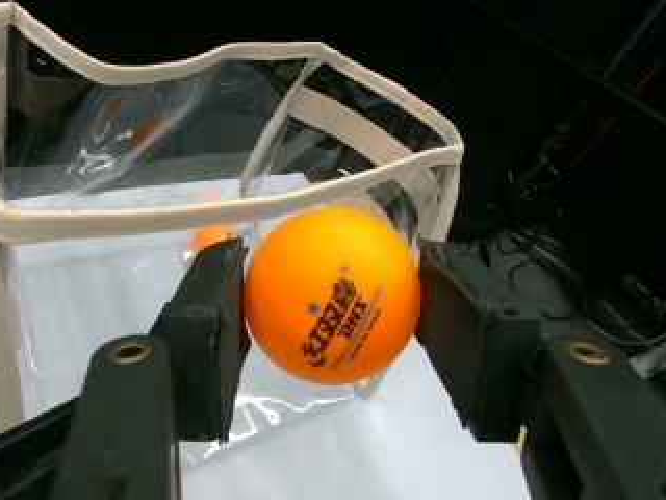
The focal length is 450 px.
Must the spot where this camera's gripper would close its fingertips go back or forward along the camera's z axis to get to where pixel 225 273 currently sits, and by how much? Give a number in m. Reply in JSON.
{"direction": "back", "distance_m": 0.026}

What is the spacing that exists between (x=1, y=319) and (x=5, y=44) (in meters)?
0.176

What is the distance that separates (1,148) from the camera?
0.818 ft

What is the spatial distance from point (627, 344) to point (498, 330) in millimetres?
1774

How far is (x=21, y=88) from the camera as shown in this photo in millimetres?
243

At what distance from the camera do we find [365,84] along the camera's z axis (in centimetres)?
33.9

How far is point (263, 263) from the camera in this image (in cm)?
9.3

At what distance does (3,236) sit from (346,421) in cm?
28.5

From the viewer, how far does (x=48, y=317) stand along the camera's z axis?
0.321 metres

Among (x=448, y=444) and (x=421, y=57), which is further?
(x=421, y=57)

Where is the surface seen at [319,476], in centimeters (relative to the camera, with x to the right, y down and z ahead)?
(-1.0, 15.5, 31.0)

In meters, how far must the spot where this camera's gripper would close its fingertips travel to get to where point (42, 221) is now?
0.079

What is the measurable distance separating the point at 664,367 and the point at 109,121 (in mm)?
1754

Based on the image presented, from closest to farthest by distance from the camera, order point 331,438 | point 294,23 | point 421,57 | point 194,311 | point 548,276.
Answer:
point 194,311, point 331,438, point 294,23, point 421,57, point 548,276

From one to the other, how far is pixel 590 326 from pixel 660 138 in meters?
0.892

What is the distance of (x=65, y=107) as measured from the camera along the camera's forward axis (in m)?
0.255

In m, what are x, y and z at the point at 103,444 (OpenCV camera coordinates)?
(-0.026, 0.022, 0.049)

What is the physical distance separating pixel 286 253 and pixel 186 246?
0.348m

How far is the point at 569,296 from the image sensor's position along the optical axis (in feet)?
5.488

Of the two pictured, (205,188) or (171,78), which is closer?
(171,78)

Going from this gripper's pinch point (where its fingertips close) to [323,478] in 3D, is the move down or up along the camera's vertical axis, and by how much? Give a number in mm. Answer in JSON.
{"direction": "down", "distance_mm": 148}

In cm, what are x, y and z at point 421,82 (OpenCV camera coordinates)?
(26.1, -50.2, 137.6)

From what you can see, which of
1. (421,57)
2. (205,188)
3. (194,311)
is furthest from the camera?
(421,57)

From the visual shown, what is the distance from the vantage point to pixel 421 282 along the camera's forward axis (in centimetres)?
10.0

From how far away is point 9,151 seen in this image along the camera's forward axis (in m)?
0.260

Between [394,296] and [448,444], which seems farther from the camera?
[448,444]

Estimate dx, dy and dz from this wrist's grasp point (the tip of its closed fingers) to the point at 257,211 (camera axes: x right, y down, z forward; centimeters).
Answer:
(-2.6, -2.2, 4.7)
